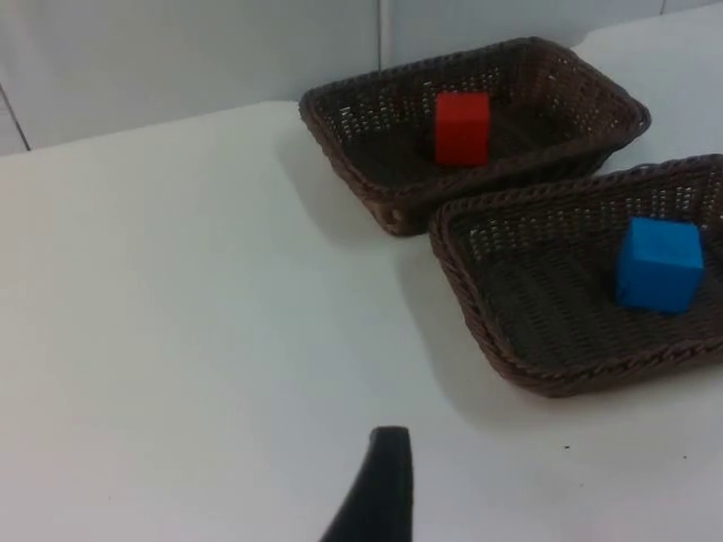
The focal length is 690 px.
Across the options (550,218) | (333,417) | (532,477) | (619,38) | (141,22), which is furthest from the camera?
(619,38)

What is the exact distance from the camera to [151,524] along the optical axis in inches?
17.38

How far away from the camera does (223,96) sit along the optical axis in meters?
0.769

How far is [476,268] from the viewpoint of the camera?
0.573m

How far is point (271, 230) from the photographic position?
0.638 metres

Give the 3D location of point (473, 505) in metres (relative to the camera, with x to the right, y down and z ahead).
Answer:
(0.069, 0.142, 0.446)

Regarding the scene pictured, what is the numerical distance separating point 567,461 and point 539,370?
0.238ft

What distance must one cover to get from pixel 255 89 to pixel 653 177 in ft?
1.416

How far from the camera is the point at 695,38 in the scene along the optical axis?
880 millimetres

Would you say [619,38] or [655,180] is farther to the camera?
[619,38]

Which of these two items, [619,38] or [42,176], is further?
[619,38]

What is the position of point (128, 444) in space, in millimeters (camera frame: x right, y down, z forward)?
(-164, 112, 483)

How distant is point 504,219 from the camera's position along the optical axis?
0.571m

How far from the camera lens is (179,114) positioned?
2.511ft

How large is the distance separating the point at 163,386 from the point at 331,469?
14.5 cm

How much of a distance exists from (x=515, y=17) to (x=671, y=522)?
2.032ft

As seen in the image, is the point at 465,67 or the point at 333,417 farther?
the point at 465,67

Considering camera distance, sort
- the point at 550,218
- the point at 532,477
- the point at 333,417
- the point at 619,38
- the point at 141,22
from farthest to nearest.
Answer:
the point at 619,38 > the point at 141,22 > the point at 550,218 > the point at 333,417 > the point at 532,477

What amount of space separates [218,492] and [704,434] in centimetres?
33.2

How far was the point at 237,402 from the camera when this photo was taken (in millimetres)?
505

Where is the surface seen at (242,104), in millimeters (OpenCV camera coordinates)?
(-139, -202, 783)

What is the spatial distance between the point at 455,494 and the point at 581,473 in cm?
8.5

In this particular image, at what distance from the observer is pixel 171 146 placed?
734mm
